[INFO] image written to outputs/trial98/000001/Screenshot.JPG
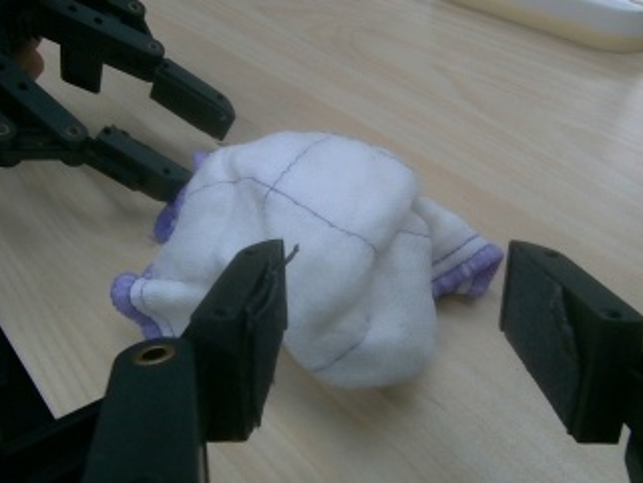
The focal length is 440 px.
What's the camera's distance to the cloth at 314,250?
About 121 millimetres from the camera.
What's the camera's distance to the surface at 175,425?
52 millimetres.
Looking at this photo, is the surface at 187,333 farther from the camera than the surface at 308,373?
No
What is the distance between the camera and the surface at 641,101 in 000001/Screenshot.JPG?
Depth: 225 millimetres.
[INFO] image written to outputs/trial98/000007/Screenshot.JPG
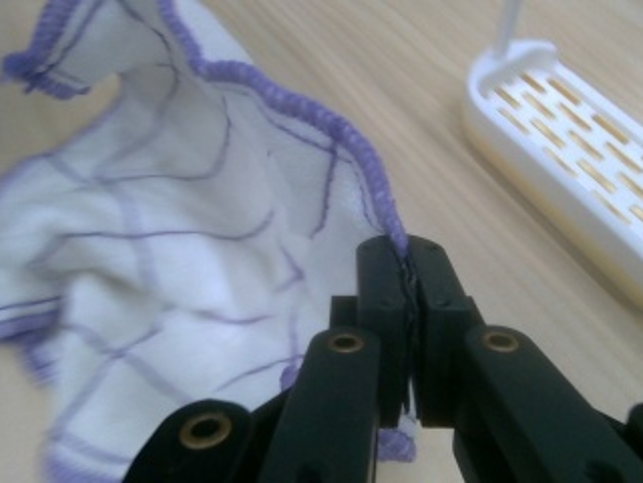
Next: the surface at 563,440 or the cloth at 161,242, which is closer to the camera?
The surface at 563,440, it seems.
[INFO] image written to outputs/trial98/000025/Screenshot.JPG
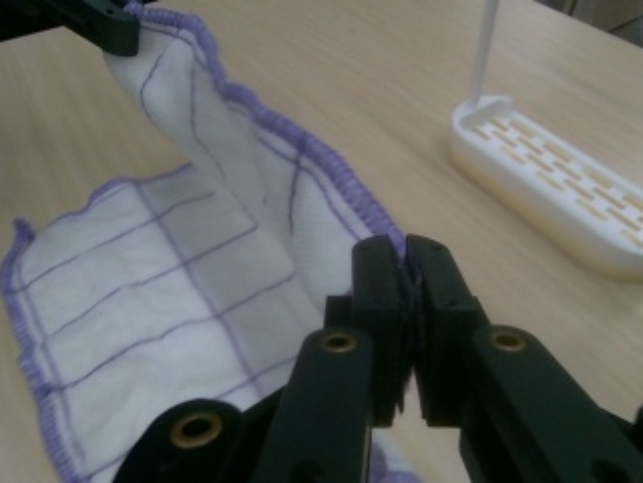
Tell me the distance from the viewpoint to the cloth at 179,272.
Looks like 260 millimetres.
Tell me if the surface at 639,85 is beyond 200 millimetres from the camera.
Yes
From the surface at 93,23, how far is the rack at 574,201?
About 275 millimetres apart.
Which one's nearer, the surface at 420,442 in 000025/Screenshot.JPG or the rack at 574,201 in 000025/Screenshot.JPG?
The surface at 420,442 in 000025/Screenshot.JPG is nearer.
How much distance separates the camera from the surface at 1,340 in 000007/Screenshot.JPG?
It's 208 millimetres away.
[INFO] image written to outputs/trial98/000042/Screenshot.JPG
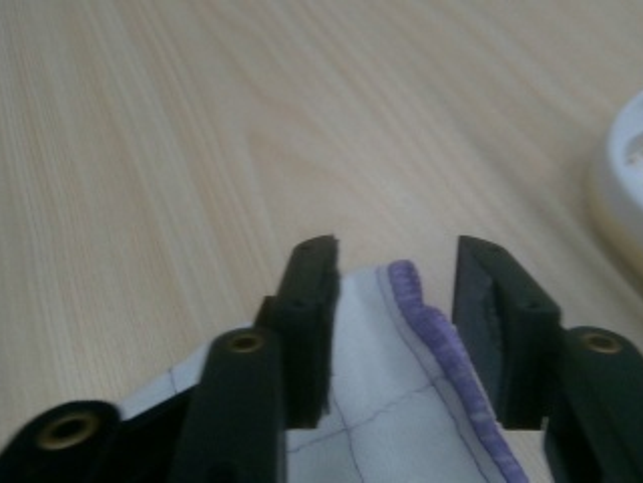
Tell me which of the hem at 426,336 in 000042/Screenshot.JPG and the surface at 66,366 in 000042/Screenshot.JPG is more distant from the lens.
The surface at 66,366 in 000042/Screenshot.JPG, I'd say.
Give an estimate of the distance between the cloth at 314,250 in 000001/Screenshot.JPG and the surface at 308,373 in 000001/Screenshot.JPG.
That's roughly 59 millimetres.
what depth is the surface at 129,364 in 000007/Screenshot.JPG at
It's roughly 190 millimetres from the lens.
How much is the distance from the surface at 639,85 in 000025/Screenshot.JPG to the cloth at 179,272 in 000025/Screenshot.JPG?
I'd say 398 millimetres.
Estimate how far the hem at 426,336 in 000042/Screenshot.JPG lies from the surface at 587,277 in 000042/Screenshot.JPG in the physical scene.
It comes to 63 millimetres.
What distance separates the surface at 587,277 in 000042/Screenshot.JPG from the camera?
Depth: 142 millimetres.
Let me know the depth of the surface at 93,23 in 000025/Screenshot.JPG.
The surface at 93,23 in 000025/Screenshot.JPG sits about 207 millimetres away.
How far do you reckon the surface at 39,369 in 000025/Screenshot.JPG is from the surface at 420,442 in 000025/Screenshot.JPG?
Around 190 millimetres.
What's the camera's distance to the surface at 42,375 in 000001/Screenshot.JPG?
Its depth is about 174 millimetres.
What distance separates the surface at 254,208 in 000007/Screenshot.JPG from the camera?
It's roughly 207 millimetres from the lens.
